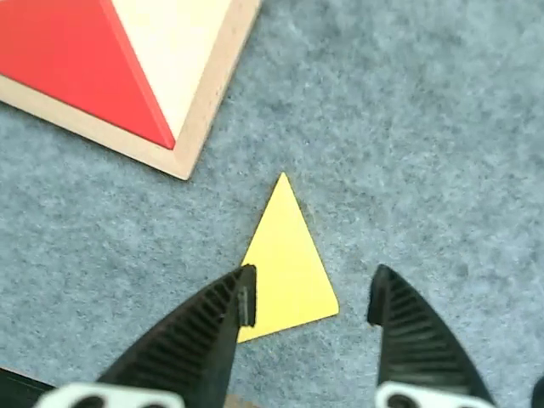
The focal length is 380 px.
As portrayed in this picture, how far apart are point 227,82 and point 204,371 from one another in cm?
10.1

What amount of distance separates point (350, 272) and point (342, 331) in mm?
33

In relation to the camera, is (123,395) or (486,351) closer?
(123,395)

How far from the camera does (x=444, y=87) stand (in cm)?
14.8

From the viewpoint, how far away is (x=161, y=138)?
14.8 centimetres

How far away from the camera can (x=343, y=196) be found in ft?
0.538

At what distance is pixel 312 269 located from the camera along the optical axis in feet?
0.564

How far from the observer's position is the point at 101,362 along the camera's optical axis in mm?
195

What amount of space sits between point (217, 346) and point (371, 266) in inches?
3.99

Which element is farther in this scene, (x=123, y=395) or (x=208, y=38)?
(x=208, y=38)

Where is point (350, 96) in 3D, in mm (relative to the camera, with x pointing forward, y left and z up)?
(149, -26, 42)

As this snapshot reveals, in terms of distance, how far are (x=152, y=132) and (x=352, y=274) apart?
0.347ft

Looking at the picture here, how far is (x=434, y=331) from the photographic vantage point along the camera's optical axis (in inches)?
3.73

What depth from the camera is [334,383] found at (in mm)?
197

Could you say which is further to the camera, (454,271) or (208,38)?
(454,271)

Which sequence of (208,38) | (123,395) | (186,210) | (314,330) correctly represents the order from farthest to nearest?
(314,330) → (186,210) → (208,38) → (123,395)

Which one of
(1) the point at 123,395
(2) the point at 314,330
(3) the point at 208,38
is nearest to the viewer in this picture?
(1) the point at 123,395

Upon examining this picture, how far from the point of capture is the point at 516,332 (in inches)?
7.28

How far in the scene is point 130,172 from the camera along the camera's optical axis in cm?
16.1

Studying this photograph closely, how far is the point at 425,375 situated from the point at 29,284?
178 millimetres

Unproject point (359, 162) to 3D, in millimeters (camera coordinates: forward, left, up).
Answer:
(159, -32, 17)

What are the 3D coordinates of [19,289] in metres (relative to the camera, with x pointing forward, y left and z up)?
(0.181, 0.124, -0.040)

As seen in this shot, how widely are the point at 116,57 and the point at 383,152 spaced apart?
10.9cm
